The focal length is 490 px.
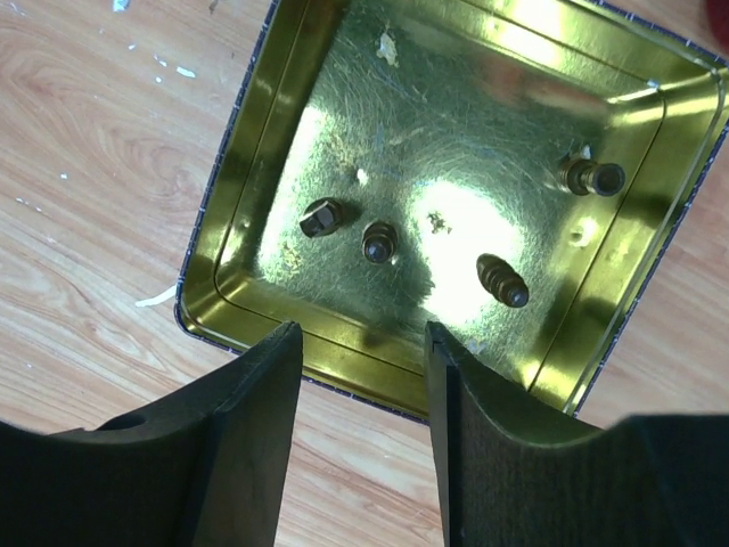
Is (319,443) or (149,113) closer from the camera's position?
(149,113)

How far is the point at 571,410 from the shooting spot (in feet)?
0.657

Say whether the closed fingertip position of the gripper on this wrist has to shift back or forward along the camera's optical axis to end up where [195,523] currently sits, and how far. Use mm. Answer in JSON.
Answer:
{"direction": "back", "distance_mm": 85}

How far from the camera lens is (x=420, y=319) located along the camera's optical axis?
24.6 centimetres

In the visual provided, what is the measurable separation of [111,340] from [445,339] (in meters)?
0.202

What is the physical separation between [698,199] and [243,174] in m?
0.215

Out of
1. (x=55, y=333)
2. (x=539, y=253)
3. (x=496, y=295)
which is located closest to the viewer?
(x=496, y=295)

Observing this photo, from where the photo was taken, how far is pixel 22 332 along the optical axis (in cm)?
25.8

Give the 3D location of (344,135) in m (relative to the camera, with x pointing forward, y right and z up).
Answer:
(0.227, -0.009, 0.064)

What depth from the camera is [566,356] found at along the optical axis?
227 millimetres

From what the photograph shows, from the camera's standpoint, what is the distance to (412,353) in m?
0.249

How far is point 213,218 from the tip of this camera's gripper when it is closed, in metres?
0.090

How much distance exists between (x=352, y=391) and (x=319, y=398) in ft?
0.206

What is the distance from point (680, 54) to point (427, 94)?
3.93 inches

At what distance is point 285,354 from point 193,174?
149mm

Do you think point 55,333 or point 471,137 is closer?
point 471,137

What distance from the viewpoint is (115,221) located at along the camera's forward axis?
24.4 centimetres

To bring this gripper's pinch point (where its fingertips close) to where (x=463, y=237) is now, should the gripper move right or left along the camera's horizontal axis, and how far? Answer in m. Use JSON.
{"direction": "right", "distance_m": 0.049}

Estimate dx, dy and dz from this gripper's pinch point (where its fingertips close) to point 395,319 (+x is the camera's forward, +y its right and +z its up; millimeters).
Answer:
(97, 17, -5)

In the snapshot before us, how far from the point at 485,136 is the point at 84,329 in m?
0.223

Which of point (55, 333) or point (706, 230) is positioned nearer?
point (706, 230)

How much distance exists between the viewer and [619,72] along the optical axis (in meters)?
0.216

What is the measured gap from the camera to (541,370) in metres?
0.246

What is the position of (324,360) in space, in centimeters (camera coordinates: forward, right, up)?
(23.0, -1.9, -4.1)

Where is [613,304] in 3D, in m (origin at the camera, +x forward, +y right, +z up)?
(0.200, 0.104, -0.013)

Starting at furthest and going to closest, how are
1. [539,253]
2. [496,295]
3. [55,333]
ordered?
1. [55,333]
2. [539,253]
3. [496,295]

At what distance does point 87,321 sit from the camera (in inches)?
10.05
